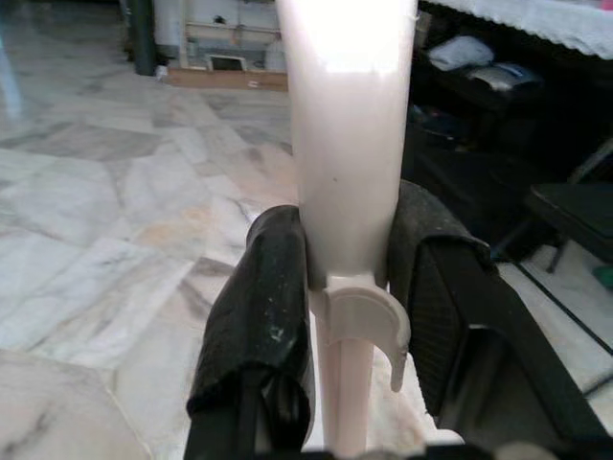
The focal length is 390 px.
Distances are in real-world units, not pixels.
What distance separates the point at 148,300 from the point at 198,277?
0.148 m

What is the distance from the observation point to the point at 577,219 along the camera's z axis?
88.5 cm

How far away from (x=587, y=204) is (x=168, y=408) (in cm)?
108.0

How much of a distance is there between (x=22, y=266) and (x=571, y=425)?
1.310 metres

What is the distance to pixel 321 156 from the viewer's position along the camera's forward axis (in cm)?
7.1

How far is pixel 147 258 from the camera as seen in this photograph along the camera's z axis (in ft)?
3.777

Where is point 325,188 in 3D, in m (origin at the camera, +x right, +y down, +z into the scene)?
(0.003, -0.007, 0.074)

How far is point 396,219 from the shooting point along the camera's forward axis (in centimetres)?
7.8

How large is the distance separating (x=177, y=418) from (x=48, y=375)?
12.23 inches

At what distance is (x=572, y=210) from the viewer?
0.910 meters

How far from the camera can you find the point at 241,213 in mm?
1395

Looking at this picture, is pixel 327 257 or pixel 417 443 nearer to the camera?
pixel 327 257

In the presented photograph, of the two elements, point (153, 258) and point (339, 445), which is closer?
point (339, 445)

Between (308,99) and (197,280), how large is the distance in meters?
1.101

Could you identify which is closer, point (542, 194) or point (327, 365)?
point (327, 365)

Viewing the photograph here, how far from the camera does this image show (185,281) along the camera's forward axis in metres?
1.098

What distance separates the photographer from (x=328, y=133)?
0.069 meters

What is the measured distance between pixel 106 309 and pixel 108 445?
338mm

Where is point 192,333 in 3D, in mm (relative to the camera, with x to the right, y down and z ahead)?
(-290, 268, 972)

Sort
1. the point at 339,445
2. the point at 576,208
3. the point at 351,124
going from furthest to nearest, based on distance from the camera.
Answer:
1. the point at 576,208
2. the point at 339,445
3. the point at 351,124

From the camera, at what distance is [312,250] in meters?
0.081

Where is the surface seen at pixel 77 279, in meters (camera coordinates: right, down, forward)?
(-0.633, 0.146, 1.061)

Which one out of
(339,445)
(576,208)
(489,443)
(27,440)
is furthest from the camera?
(576,208)
